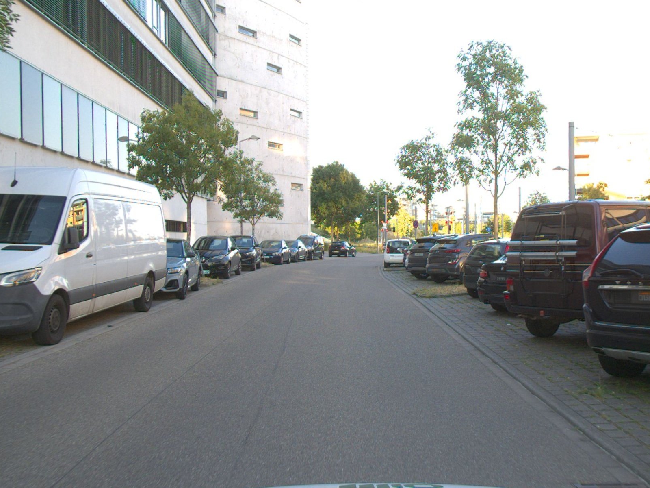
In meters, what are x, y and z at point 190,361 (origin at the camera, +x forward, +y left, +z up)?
(8.16, 1.65, -1.38)

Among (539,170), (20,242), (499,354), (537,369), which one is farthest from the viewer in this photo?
(539,170)

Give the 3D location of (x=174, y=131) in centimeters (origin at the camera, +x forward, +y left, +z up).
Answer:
(2025, 459, 326)

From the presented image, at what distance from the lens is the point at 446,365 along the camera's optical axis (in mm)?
8118

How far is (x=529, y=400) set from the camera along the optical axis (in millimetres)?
6375

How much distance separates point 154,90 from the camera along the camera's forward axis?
1285 inches

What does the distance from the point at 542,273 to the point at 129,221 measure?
24.9 ft

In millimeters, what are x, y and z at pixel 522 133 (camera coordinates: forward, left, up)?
(18526, -5644, 3021)

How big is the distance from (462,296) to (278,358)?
9.42m

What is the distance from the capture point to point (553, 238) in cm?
904

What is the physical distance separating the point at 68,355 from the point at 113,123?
1988 cm

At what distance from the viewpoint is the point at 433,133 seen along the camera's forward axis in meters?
34.2

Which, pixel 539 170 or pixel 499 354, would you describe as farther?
pixel 539 170

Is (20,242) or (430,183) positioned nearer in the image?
(20,242)

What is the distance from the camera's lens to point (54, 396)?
642 cm

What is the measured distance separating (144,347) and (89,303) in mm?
1839

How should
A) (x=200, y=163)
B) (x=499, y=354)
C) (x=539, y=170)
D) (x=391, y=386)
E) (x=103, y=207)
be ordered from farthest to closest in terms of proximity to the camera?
1. (x=200, y=163)
2. (x=539, y=170)
3. (x=103, y=207)
4. (x=499, y=354)
5. (x=391, y=386)

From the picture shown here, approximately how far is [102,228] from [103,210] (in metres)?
0.33

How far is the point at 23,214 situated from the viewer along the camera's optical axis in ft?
35.6

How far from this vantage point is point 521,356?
850 cm

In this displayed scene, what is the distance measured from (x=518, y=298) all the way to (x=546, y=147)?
11.6 meters

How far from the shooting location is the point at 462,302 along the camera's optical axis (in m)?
15.3

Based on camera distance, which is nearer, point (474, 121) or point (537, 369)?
point (537, 369)
